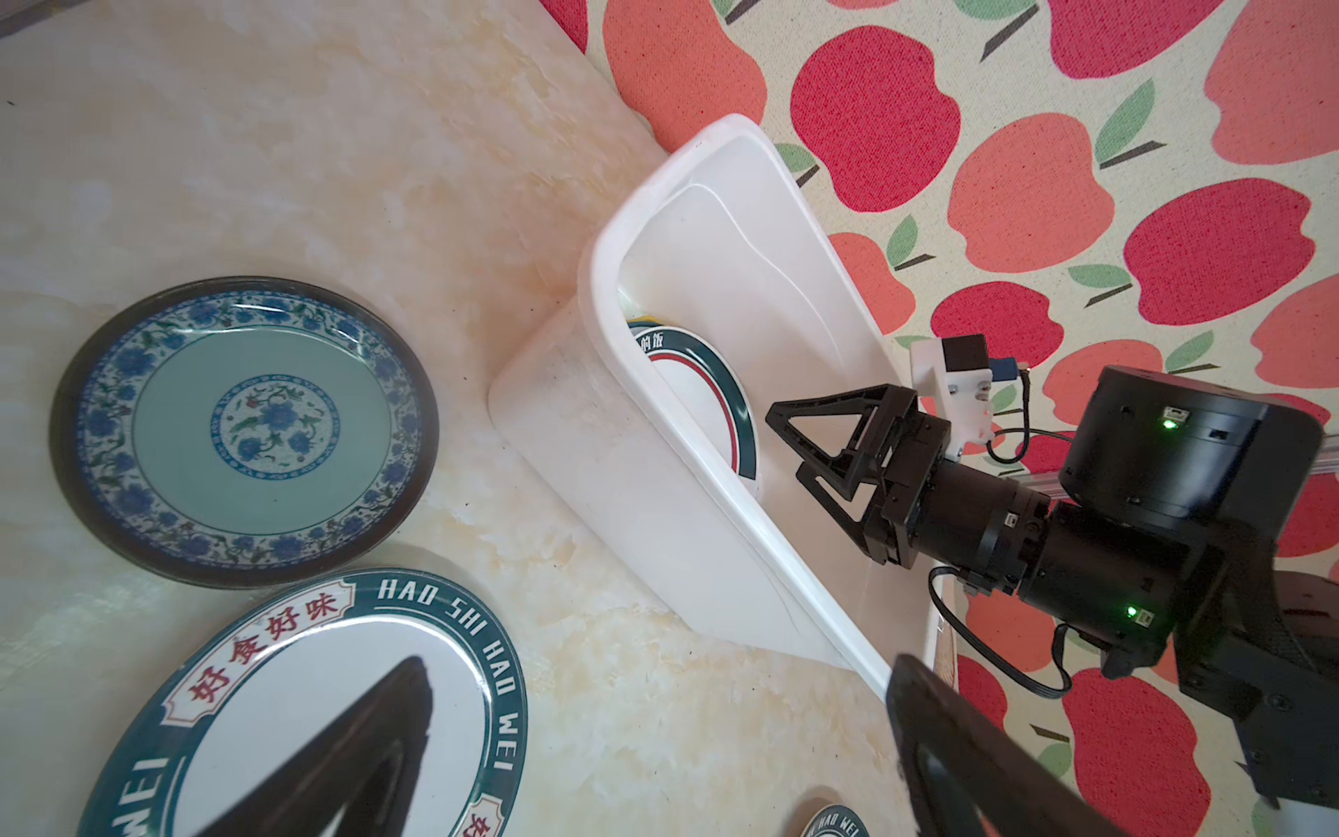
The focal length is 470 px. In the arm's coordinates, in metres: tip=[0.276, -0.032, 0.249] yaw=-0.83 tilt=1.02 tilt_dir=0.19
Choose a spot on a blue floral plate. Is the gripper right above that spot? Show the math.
Blue floral plate: at (243, 431)
Spot straight below the gripper: (385, 626)
Gap right in the image: about -0.081 m
Gap up in the image: about 0.091 m
Image right, in the arm's axes = (cos(yaw), sin(yaw)) = (cos(-0.83), sin(-0.83)) = (0.675, -0.738)
Image up, in the arm's axes = (-sin(yaw), cos(yaw)) = (0.738, 0.675)
Move = gap right * image right + gap up * image up = -0.081 * (0.675, -0.738) + 0.091 * (0.738, 0.675) = (0.012, 0.121) m
New position = tip + move = (0.276, -0.032) + (0.012, 0.121) = (0.288, 0.089) m
Distance to move = sqrt(0.012^2 + 0.121^2) = 0.122 m
Lined up (within 0.02 m)? 0.122 >= 0.02, so no
